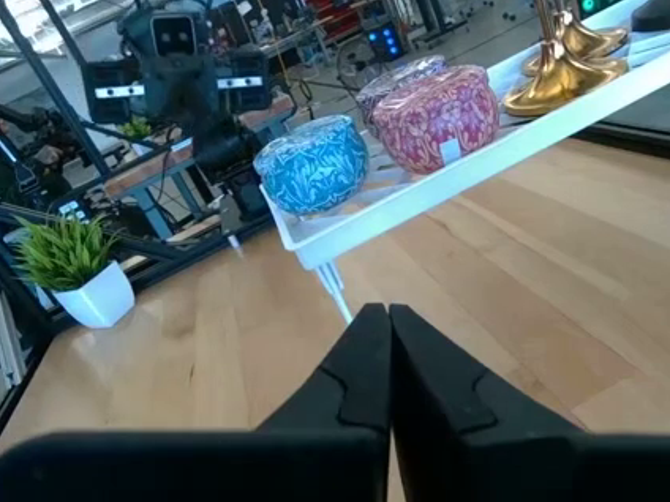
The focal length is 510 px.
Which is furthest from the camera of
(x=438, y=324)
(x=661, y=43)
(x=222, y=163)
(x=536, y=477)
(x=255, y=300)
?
(x=222, y=163)

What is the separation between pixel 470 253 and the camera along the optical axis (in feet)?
1.525

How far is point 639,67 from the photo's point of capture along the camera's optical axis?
0.255 meters

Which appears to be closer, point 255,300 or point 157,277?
point 255,300

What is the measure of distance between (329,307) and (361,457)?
45.6 cm

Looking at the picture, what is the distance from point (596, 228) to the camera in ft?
1.368

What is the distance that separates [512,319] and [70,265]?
53.5cm

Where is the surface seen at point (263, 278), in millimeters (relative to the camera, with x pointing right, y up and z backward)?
(-84, -32, -605)

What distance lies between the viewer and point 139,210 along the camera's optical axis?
6.595ft

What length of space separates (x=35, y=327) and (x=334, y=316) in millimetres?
500

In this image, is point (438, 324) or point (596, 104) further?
point (438, 324)

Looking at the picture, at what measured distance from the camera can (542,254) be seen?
41.7 centimetres

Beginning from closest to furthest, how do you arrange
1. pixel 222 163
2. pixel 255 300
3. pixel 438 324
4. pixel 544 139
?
pixel 544 139, pixel 438 324, pixel 255 300, pixel 222 163

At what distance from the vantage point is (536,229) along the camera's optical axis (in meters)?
0.452

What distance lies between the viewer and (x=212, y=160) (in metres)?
0.706

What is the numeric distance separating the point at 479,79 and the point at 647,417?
192 millimetres

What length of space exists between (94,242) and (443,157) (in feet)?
1.806

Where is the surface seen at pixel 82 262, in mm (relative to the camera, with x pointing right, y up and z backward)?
(-317, -15, -647)

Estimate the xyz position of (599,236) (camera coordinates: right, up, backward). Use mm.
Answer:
(213, 12, -407)

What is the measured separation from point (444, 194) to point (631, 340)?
0.161 metres

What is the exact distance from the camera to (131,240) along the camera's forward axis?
73.6 cm

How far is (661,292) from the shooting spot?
327 mm

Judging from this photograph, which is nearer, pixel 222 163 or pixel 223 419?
pixel 223 419
